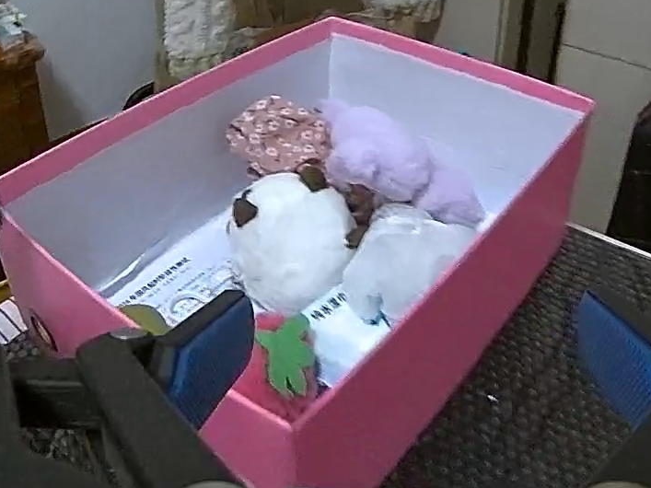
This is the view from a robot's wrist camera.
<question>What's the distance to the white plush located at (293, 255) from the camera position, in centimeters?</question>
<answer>Close to 35.7 cm.</answer>
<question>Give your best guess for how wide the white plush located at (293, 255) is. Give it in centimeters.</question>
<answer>Around 7.2 cm, I'd say.</answer>
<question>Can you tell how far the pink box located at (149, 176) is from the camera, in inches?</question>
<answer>Estimated at 15.0 in.</answer>
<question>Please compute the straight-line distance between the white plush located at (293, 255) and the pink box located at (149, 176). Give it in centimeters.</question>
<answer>Somewhere around 10.3 cm.</answer>
